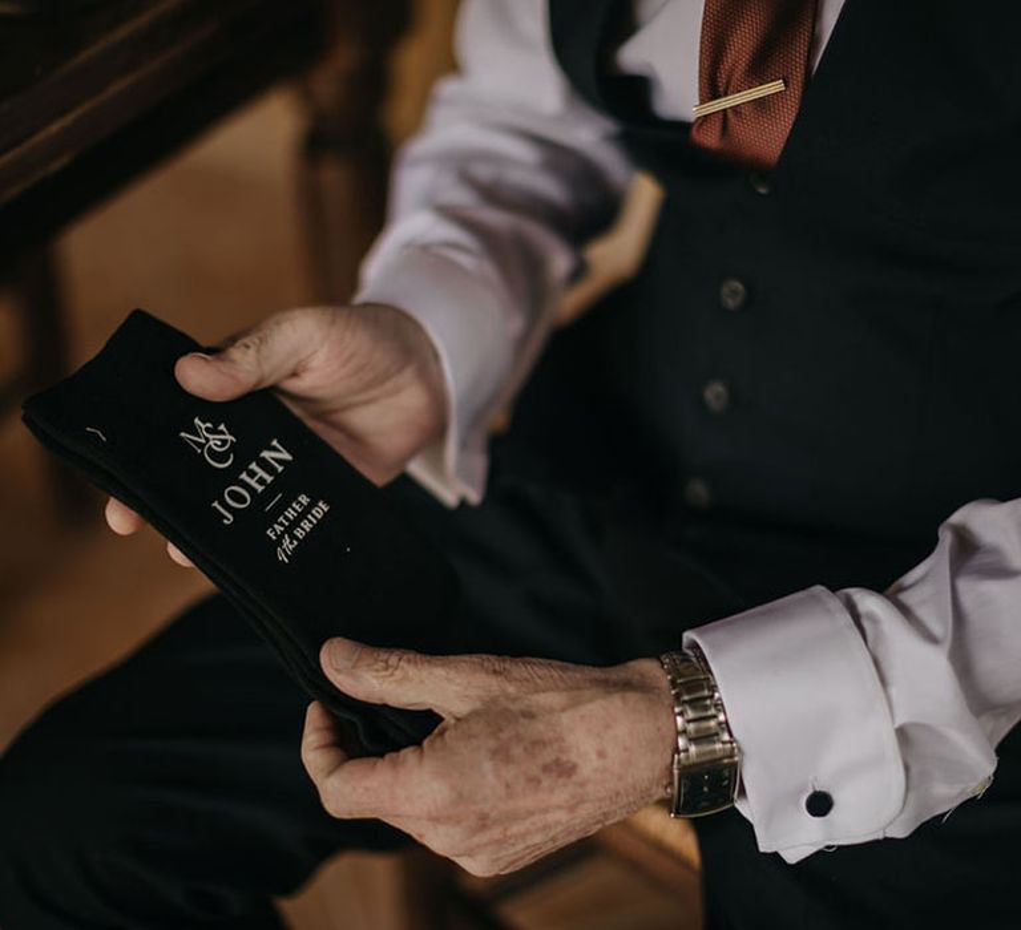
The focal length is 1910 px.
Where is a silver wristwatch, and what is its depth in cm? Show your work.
Location: (699, 739)
Edges: (689, 650), (709, 813)
Apparent span = √((709 − 689)² + (813 − 650)²) = 164 px
Real span ≈ 6.9 cm
Distance from the camera = focal length × real span ÷ apparent span = 1910 × 6.9 ÷ 164 = 80.4 cm
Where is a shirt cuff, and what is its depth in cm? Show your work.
Location: (807, 723)
Edges: (770, 603), (842, 842)
Apparent span = √((842 − 770)² + (842 − 603)²) = 250 px
Real span ≈ 10.4 cm
Distance from the camera = focal length × real span ÷ apparent span = 1910 × 10.4 ÷ 250 = 79.5 cm
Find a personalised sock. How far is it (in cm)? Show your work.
Location: (255, 513)
Edges: (84, 366), (435, 716)
Apparent span = √((435 − 84)² + (716 − 366)²) = 496 px
Real span ≈ 21.0 cm
Distance from the camera = focal length × real span ÷ apparent span = 1910 × 21.0 ÷ 496 = 80.9 cm
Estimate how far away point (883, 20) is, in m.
0.809
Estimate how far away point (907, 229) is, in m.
0.847
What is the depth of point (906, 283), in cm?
86.7
